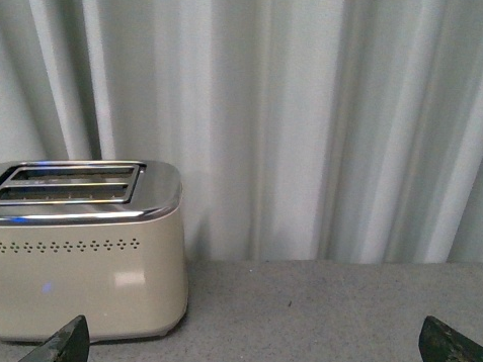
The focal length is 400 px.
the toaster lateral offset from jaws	Left: 165mm.
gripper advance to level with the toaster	268mm.
